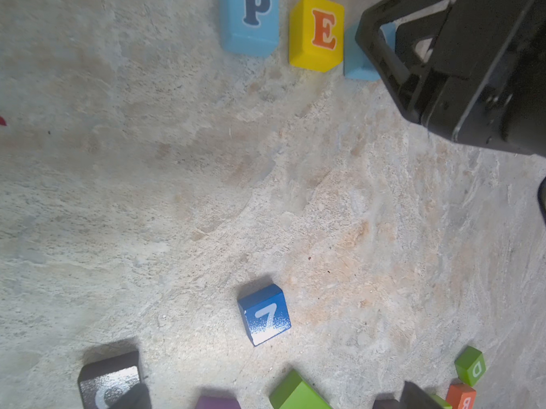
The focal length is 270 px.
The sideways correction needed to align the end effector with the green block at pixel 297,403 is 1.5 cm to the right.
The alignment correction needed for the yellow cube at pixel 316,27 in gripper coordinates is 2.2 cm to the right and 11.9 cm up.
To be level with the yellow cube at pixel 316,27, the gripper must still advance 12.8 cm.
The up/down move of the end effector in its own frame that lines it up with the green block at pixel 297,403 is 10.8 cm down.
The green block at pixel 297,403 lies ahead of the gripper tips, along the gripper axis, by 6.8 cm.
